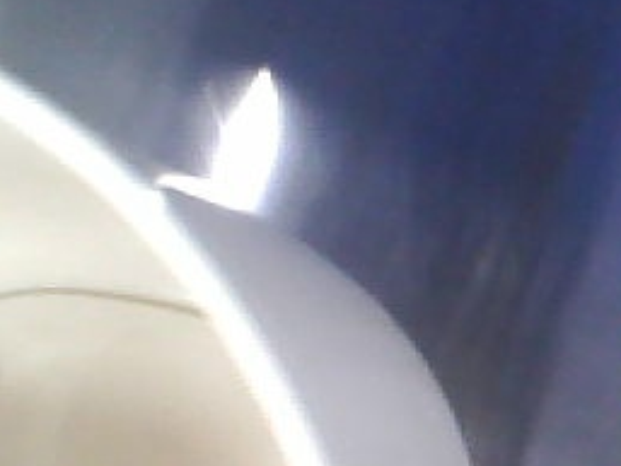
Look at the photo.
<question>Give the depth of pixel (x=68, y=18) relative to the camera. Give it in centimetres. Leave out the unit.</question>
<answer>32.5</answer>
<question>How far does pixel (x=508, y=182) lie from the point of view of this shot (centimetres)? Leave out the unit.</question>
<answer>29.4</answer>
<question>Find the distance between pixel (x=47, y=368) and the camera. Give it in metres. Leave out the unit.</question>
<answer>0.168</answer>
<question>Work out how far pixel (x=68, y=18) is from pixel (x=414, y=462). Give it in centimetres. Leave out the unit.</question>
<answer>24.8</answer>
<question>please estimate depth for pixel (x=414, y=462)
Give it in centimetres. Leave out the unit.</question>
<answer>9.9</answer>
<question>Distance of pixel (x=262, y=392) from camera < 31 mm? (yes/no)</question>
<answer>no</answer>
